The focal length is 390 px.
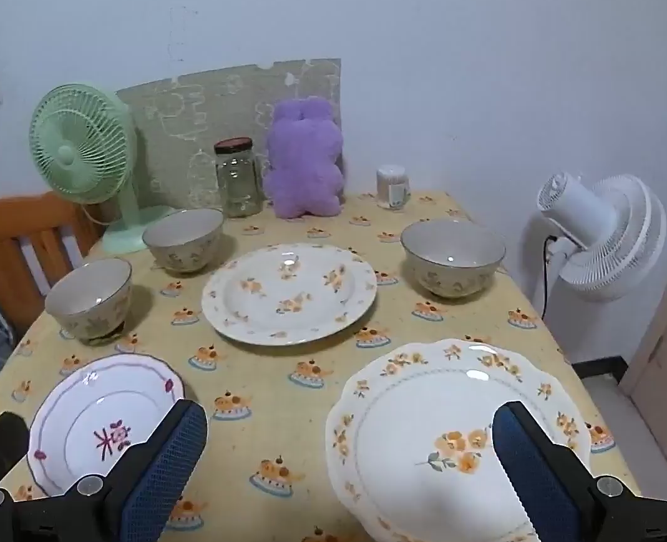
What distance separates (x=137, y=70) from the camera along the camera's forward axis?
0.635 meters

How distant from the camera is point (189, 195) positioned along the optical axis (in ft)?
2.585

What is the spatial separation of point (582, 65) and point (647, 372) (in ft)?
3.480

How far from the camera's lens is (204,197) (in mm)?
793

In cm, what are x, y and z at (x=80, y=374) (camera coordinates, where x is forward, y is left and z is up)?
(34.0, 27.5, -10.5)

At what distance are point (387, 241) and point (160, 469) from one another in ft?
1.817

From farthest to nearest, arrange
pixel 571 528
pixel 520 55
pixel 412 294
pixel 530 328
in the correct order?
pixel 520 55, pixel 412 294, pixel 530 328, pixel 571 528

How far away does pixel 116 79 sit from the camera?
2.090ft

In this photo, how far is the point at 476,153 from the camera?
0.765 metres

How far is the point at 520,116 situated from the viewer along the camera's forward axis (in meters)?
0.721

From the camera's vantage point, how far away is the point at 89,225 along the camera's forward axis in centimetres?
76.1

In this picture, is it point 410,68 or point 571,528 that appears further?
point 410,68

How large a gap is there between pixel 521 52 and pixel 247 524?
896mm

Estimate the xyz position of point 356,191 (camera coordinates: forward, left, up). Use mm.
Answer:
(805, -48, 169)

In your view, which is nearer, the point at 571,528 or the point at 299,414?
the point at 571,528

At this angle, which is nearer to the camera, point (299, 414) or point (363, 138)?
point (299, 414)

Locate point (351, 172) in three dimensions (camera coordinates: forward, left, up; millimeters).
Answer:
(783, -37, 205)

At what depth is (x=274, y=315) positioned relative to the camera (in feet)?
1.496

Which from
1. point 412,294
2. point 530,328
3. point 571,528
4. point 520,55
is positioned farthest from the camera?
point 520,55

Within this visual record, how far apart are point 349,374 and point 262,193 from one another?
0.485 m

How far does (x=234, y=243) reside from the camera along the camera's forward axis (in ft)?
2.073

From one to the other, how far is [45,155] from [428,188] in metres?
0.756

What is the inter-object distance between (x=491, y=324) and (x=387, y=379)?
0.561ft
